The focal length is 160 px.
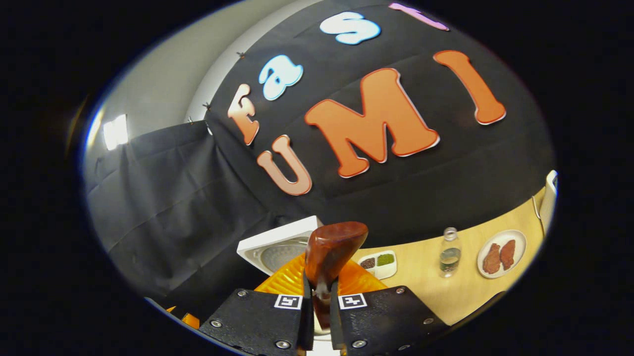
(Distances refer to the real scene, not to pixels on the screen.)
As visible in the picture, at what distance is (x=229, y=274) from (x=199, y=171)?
70.6 centimetres

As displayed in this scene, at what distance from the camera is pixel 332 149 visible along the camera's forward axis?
1.794ft

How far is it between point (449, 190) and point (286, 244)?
520 mm

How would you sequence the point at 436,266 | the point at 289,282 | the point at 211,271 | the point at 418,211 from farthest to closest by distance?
the point at 211,271 → the point at 418,211 → the point at 436,266 → the point at 289,282

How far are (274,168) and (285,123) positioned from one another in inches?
10.04

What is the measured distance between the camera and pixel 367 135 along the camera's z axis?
464 mm

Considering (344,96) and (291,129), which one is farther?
(291,129)

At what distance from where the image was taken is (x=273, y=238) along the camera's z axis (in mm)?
273

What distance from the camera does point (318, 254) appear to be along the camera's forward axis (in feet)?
0.261

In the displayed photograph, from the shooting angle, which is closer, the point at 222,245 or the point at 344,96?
the point at 344,96

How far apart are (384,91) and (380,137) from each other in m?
0.167

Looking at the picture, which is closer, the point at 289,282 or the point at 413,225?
the point at 289,282

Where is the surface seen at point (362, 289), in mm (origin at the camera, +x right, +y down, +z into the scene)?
(29, 80, 77)

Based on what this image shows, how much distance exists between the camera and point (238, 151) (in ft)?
2.721

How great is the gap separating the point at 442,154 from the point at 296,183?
0.593 m

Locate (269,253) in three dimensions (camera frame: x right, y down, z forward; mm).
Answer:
(-104, 177, 295)

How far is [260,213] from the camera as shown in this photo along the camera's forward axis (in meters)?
0.893

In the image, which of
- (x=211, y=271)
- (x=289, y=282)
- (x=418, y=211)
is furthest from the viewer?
(x=211, y=271)

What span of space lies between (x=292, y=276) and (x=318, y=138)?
0.523 metres

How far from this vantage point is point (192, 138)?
2.618ft

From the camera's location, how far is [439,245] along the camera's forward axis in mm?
409

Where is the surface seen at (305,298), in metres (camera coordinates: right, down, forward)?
(-0.007, 0.079, 0.068)

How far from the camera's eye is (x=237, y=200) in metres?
0.852
